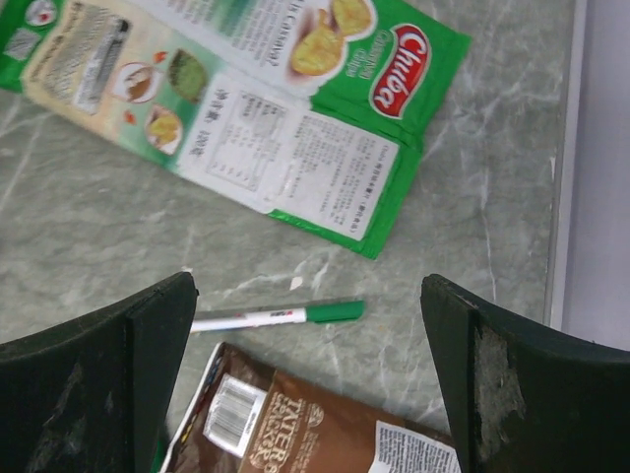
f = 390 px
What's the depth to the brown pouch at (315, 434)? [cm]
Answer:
24.6 cm
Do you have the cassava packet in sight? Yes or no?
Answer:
yes
